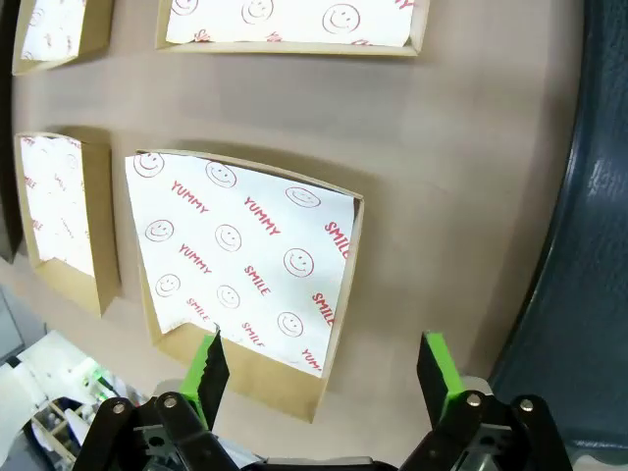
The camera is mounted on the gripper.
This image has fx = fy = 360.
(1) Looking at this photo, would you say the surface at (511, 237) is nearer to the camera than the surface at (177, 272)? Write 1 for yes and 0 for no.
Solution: 1
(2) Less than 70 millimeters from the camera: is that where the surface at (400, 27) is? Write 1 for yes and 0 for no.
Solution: 0
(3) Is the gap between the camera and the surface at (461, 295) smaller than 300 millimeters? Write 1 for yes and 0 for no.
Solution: 1
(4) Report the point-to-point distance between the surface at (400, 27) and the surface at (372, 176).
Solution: around 72 millimeters
